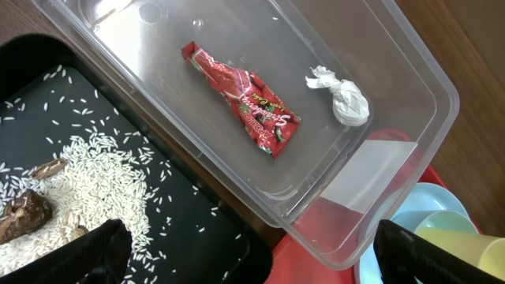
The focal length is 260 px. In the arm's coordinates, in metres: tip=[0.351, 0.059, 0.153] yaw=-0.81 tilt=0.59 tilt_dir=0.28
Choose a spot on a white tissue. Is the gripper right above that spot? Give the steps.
White tissue: pixel (351, 111)
Where the gripper would land: (202, 187)
Error right in the picture ~ 0.149 m
Error up in the picture ~ 0.079 m
Picture right, in the arm's axes = (cos(yaw), sin(yaw)) = (cos(-0.81), sin(-0.81)) = (0.689, -0.724)
Picture up, in the arm's axes = (-sin(yaw), cos(yaw)) = (0.724, 0.689)
Move = error right * picture right + error up * picture up = 0.149 * (0.689, -0.724) + 0.079 * (0.724, 0.689) = (0.160, -0.053) m
New position = tip + move = (0.351, 0.059) + (0.160, -0.053) = (0.511, 0.006) m
Length of the move = sqrt(0.160**2 + (-0.053)**2) = 0.169 m
Lined up (within 0.02 m)? 0.169 >= 0.02, so no
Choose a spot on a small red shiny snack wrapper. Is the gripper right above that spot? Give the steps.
Small red shiny snack wrapper: pixel (271, 121)
Where the gripper would land: (202, 187)
Error right in the picture ~ 0.066 m
Error up in the picture ~ 0.066 m
Picture right, in the arm's axes = (cos(yaw), sin(yaw)) = (cos(-0.81), sin(-0.81)) = (0.689, -0.724)
Picture up, in the arm's axes = (-sin(yaw), cos(yaw)) = (0.724, 0.689)
Move = error right * picture right + error up * picture up = 0.066 * (0.689, -0.724) + 0.066 * (0.724, 0.689) = (0.093, -0.002) m
New position = tip + move = (0.351, 0.059) + (0.093, -0.002) = (0.444, 0.057) m
Length of the move = sqrt(0.093**2 + (-0.002)**2) = 0.093 m
Lined up (within 0.02 m)? 0.093 >= 0.02, so no
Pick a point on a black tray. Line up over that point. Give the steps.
Black tray: pixel (203, 253)
Where the gripper would land: (202, 187)
Error right in the picture ~ 0.002 m
Error up in the picture ~ -0.064 m
Picture right, in the arm's axes = (cos(yaw), sin(yaw)) = (cos(-0.81), sin(-0.81)) = (0.689, -0.724)
Picture up, in the arm's axes = (-sin(yaw), cos(yaw)) = (0.724, 0.689)
Move = error right * picture right + error up * picture up = 0.002 * (0.689, -0.724) + (-0.064) * (0.724, 0.689) = (-0.045, -0.046) m
New position = tip + move = (0.351, 0.059) + (-0.045, -0.046) = (0.306, 0.013) m
Length of the move = sqrt((-0.045)**2 + (-0.046)**2) = 0.064 m
Lined up before the move (within 0.02 m)? 0.064 >= 0.02, so no
